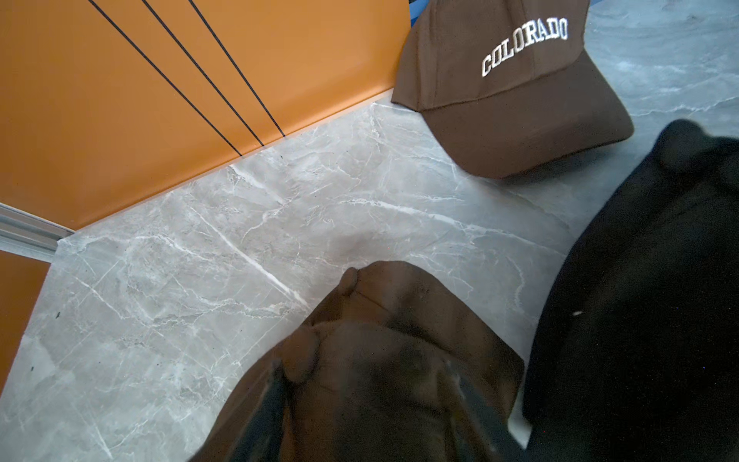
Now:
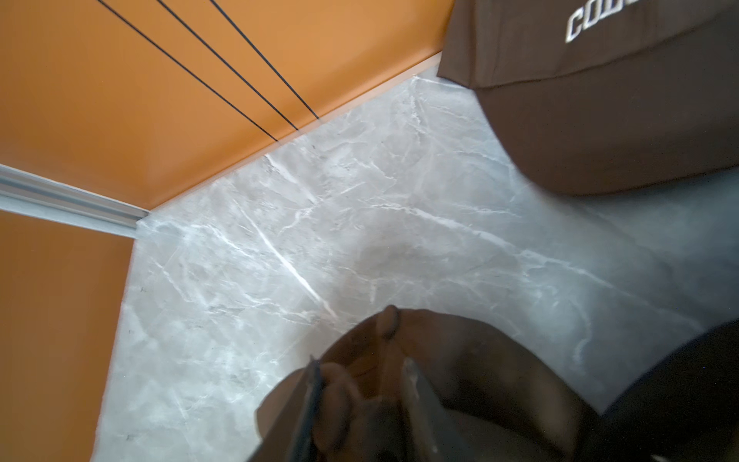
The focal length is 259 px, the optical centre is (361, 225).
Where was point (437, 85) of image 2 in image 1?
[391, 109]
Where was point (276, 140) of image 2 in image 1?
[241, 154]
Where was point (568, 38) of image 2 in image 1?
[483, 74]
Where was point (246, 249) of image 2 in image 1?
[205, 254]
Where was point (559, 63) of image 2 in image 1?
[479, 90]
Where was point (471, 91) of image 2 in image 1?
[418, 113]
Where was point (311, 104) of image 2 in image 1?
[279, 123]
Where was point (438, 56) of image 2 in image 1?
[391, 90]
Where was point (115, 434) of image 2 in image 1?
out of view
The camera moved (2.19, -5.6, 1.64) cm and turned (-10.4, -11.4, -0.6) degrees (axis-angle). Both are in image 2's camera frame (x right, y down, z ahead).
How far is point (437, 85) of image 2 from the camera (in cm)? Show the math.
Same point in image 1: (391, 109)
Lens distortion: small, but non-square pixels can throw off triangulation
Estimated depth ≈ 26.1 cm
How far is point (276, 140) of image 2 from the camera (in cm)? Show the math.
Same point in image 1: (241, 154)
Lens distortion: small
Without the rotation = (241, 154) rotated by (10.4, 11.4, 0.6) degrees = (294, 106)
Shift in y = 106 - 140 = -34 px
Pixels from centre = 106 - 225 = -119 px
Depth = (focal length × move down - pixels from centre × move ahead) / shift = (259 × (-5.6) - (-119) × 1.64) / (-34) = (-1450.4 - (-195.16)) / (-34) = -1255.24 / (-34) = 36.9 cm
